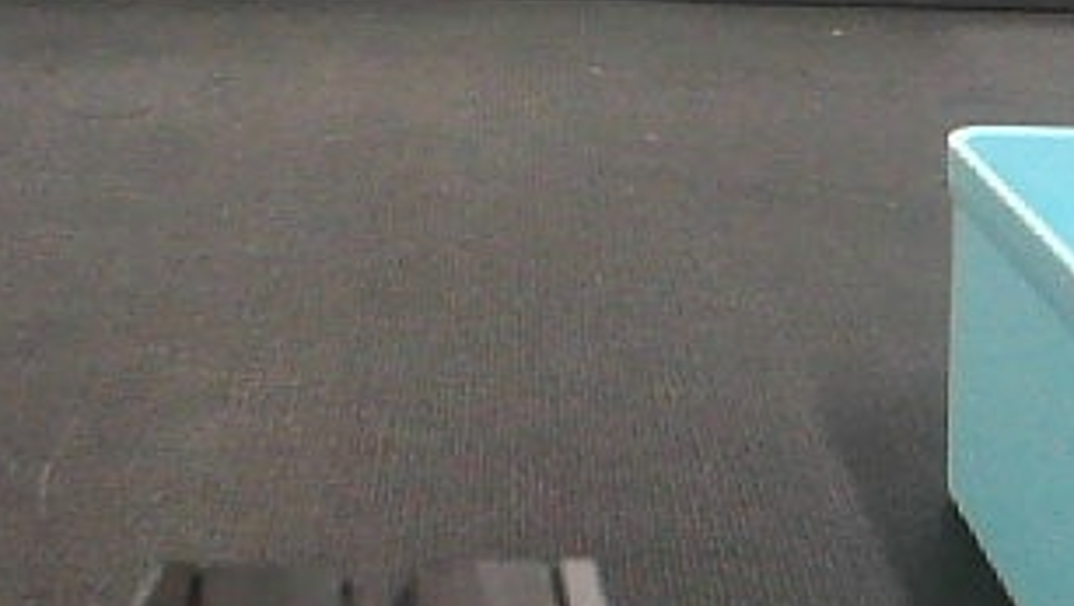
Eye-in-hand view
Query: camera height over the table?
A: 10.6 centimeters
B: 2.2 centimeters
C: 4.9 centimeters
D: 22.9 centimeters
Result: D: 22.9 centimeters
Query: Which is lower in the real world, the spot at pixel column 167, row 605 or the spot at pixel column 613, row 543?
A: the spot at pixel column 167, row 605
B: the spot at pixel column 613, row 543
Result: B: the spot at pixel column 613, row 543
